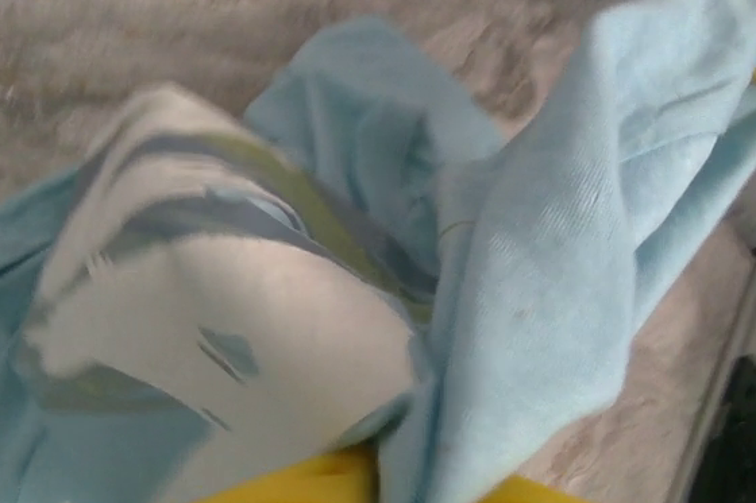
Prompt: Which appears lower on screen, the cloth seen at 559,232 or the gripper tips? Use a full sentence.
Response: The gripper tips are lower in the picture.

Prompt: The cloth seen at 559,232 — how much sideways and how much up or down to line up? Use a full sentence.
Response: Along its own axes, the gripper should go toward the cloth seen at 559,232 by 2.6 centimetres to the right and 4.2 centimetres up.

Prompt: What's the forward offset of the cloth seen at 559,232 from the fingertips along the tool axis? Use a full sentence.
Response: The forward distance from the fingertips along the tool axis to the cloth seen at 559,232 is 0.8 centimetres.

